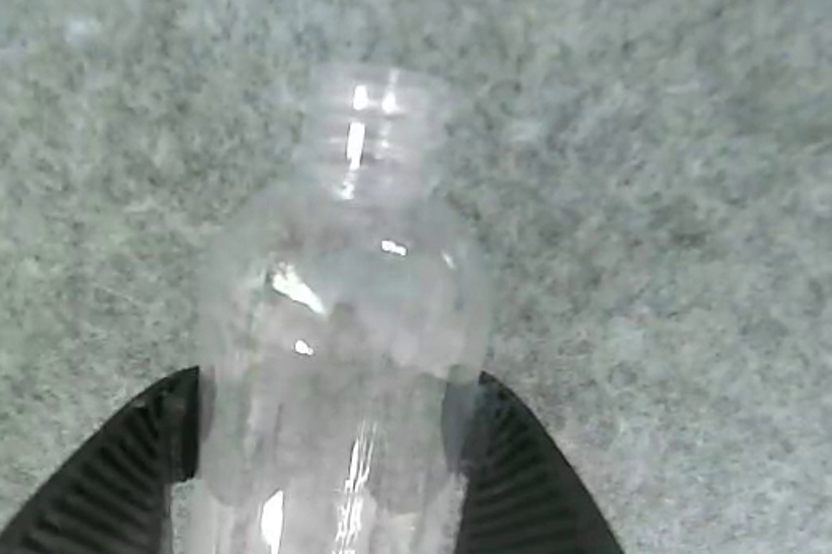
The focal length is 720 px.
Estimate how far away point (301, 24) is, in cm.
10.6
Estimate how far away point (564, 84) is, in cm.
10.9
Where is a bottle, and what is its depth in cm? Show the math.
Location: (344, 291)
Edge pixels: (201, 359), (478, 372)
Size in pixels = sqrt((478 - 201)**2 + (372 - 359)**2) = 277 px
True size ~ 4.8 cm
Depth = focal length * true size / size in pixels = 720 * 4.8 / 277 = 12.5 cm
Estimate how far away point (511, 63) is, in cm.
10.8
